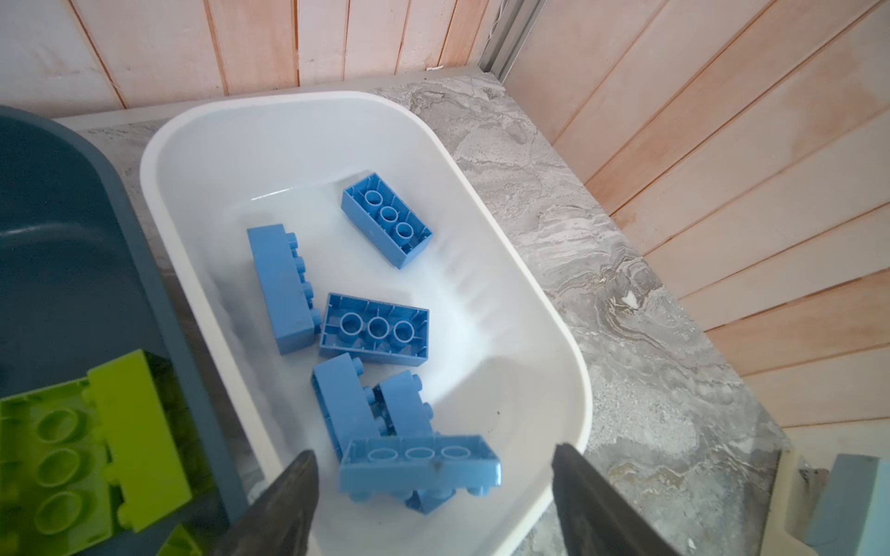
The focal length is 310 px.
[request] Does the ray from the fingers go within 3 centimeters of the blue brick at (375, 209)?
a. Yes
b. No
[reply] b.
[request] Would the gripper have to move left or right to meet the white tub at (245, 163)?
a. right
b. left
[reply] b.
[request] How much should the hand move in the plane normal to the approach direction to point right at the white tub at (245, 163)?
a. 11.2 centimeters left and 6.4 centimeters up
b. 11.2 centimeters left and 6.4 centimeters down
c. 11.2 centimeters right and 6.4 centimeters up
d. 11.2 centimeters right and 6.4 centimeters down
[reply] a.
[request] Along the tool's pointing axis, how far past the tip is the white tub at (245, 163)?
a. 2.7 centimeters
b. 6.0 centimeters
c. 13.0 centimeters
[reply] c.
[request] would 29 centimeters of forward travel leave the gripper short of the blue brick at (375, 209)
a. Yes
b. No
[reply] b.
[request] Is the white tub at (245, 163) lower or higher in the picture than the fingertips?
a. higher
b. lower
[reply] a.
